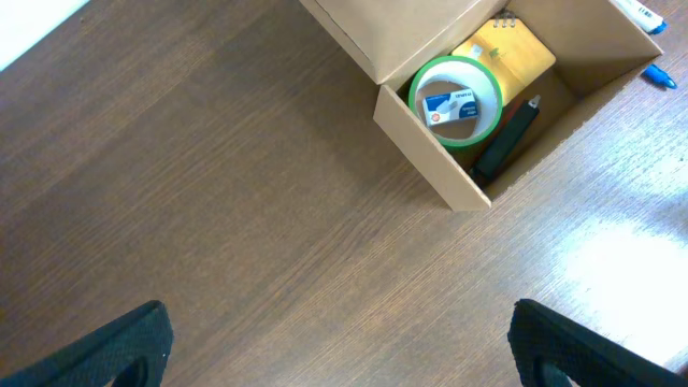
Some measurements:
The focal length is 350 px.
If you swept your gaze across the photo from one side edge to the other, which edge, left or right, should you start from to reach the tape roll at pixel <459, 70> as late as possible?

left

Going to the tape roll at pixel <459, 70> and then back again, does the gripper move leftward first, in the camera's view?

no

